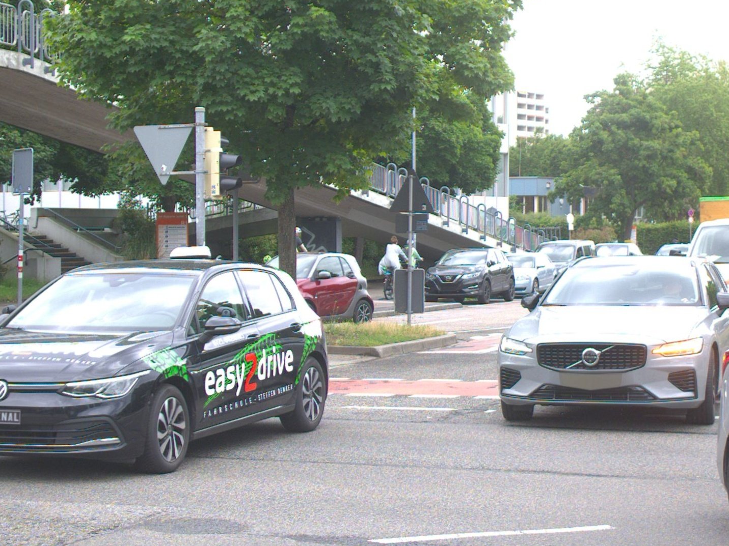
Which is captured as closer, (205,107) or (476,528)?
(476,528)

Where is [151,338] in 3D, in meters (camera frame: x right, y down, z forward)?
(-1.50, 0.46, 12.31)

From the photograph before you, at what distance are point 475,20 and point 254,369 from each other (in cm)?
1443

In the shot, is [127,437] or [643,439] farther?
[643,439]

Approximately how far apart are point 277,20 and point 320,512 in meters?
16.3

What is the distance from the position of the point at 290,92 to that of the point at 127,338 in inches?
465

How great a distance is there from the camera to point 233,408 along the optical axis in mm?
12545

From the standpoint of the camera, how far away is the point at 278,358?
13.5 metres

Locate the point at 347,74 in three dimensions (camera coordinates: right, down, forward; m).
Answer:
(-0.24, -2.81, 24.80)

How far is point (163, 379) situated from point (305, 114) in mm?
15463

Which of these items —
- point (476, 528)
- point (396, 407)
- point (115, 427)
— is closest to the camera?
point (476, 528)

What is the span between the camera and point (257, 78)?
23.8 meters

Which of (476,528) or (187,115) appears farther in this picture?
(187,115)

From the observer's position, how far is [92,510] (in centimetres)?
1046

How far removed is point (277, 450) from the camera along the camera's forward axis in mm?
13403

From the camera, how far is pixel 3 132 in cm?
4666

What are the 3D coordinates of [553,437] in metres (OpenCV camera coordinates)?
(1.54, 1.33, 14.16)

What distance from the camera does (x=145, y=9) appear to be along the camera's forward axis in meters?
24.3

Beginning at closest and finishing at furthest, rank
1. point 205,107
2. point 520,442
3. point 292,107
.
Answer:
point 520,442, point 292,107, point 205,107

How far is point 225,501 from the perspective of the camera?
35.6 ft

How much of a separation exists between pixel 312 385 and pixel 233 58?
10.3m

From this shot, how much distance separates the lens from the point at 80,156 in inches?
1919

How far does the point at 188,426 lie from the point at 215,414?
324 mm
